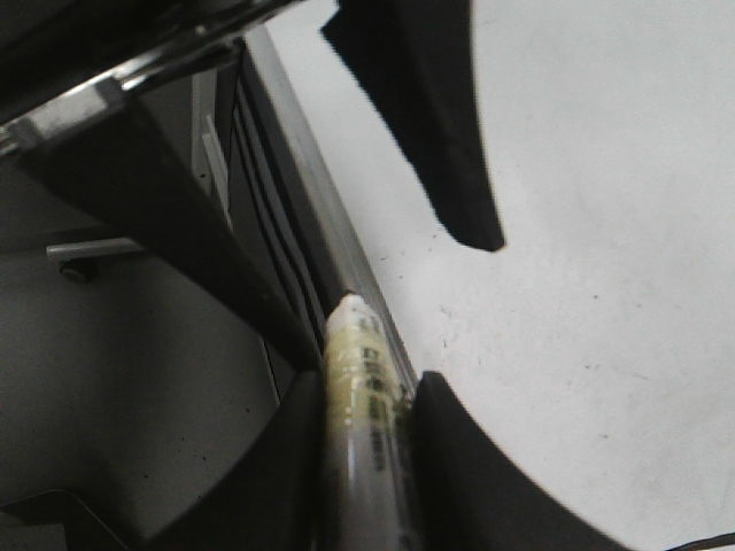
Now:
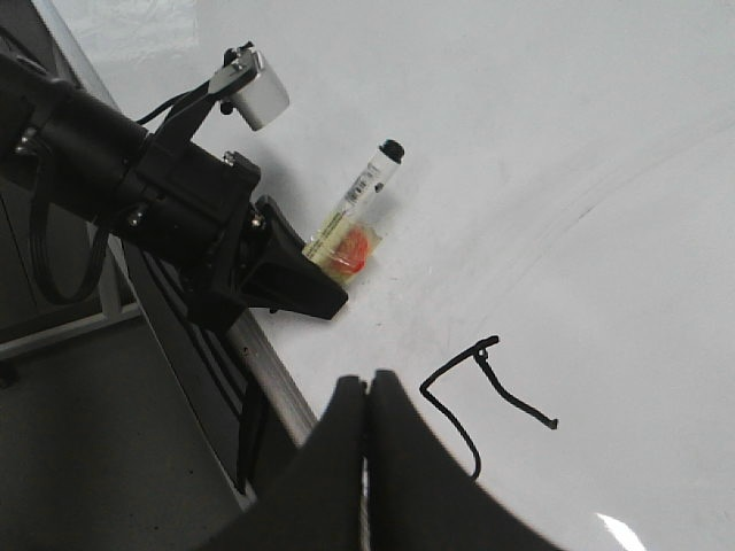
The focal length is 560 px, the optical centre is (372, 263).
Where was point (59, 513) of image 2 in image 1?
[114, 419]
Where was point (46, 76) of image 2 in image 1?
moved
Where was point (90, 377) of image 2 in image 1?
[165, 290]
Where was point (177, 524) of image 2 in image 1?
[225, 459]
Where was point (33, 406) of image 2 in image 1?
[107, 307]
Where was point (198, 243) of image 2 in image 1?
moved
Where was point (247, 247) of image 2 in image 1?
moved
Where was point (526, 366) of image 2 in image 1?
out of view
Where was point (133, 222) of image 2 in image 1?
moved
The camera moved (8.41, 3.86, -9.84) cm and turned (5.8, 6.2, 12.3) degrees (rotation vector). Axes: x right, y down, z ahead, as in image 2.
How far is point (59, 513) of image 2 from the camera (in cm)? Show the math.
In image 1: (114, 419)
Lens distortion: small
Corrected for the turn = (114, 419) rotated by (-5.8, -6.2, -12.3) degrees = (75, 557)
Parallax in y = 557 - 513 = 44 px
Pixels from centre = 557 - 263 = 294 px
Depth = (focal length · move down - pixels from centre · move ahead) / parallax = (560 · 3.86 - 294 · (-9.84)) / 44 = (2161.6 - (-2892.96)) / 44 = 5054.56 / 44 = 114.9 cm
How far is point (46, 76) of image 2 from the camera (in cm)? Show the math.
In image 1: it moved, so can't triangulate
Depth by eye ≈ 25.5 cm
